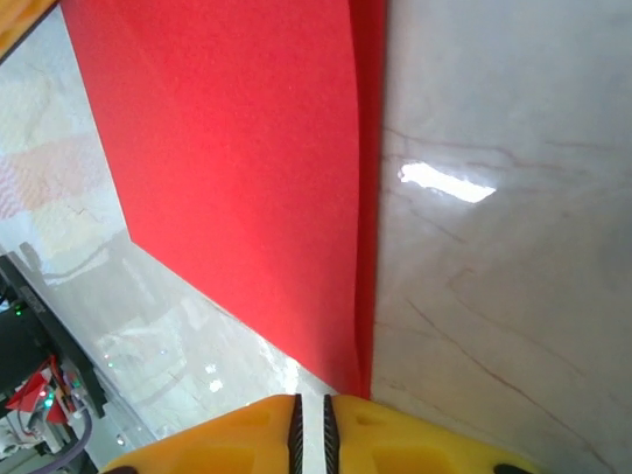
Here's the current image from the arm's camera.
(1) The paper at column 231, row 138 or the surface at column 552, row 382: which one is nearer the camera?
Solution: The surface at column 552, row 382 is in front.
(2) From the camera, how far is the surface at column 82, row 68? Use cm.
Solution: Approximately 11.4cm.
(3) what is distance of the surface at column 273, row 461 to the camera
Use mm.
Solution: Roughly 63mm.
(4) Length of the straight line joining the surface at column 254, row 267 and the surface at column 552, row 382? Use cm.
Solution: Just about 5.7cm.
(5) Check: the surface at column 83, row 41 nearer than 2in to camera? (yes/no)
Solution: no
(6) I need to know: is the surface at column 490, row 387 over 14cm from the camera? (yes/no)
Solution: no
